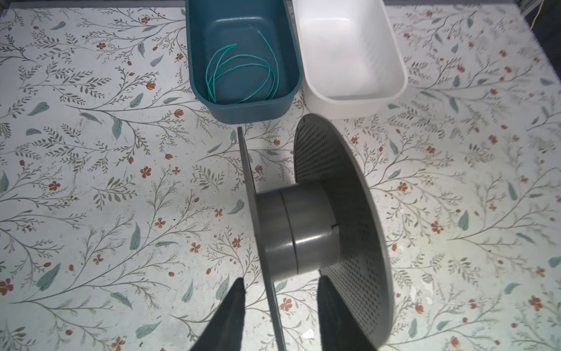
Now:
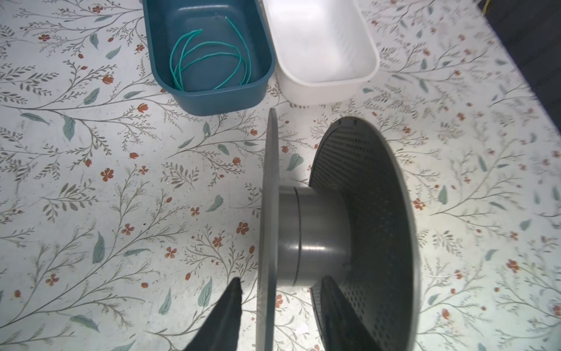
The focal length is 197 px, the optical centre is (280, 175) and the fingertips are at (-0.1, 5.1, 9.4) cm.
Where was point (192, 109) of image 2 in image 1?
[222, 118]
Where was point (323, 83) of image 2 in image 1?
[346, 101]
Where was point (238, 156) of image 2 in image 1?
[261, 164]
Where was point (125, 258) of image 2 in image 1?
[156, 248]
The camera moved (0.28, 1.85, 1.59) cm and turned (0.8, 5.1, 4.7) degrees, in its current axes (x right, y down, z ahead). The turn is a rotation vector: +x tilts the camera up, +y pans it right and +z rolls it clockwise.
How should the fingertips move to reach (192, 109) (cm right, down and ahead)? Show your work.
Match in image 1: (222, 118)
Lens distortion: small
Corrected for the turn = (222, 118) rotated by (-0.8, -5.1, -4.7) degrees = (198, 125)
Parallax in y = 125 - 109 = 16 px
Pixels from centre = 125 - 175 = -50 px
Depth = (focal length * move down - pixels from centre * move ahead) / parallax = (197 * 1.85 - (-50) * 1.59) / 16 = (364.45 - (-79.5)) / 16 = 443.95 / 16 = 27.7 cm
Right of the camera: about -12.5 cm
Down from the camera: about -8.8 cm
From the fingertips = (right, down, depth) - fingertips = (-12.5, -8.8, 27.7) - (-0.1, 5.1, 9.4) = (-12.4, -13.9, 18.3) cm
Is that point where the fingertips would close? no
